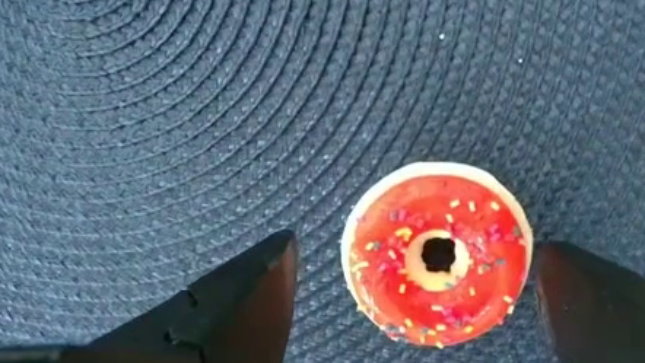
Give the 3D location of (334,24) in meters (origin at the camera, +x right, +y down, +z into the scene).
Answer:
(0.004, -0.044, 0.131)

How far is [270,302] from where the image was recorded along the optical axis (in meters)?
0.09

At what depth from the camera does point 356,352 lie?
0.469ft

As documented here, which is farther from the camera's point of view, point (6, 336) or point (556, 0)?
point (6, 336)

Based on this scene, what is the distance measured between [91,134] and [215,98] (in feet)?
0.13

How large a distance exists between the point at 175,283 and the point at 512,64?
0.12 meters

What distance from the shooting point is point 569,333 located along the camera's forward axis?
8.5cm

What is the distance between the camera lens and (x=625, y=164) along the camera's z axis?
123 millimetres

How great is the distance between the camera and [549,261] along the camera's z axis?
92 millimetres

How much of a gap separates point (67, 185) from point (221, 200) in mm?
47

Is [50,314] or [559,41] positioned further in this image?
[50,314]

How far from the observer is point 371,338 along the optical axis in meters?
0.14

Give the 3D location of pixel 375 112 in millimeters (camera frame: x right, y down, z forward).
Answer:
(15, -19, 133)

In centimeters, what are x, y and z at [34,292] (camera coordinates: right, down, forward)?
(-8.8, 3.4, 15.7)

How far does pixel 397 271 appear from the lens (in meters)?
0.12

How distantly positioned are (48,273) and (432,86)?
0.13 meters

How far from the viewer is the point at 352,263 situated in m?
0.12

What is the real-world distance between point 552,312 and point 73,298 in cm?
13.9

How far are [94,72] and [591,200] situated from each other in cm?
14.8

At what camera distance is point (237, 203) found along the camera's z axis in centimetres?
14.3

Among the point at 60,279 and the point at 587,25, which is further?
the point at 60,279
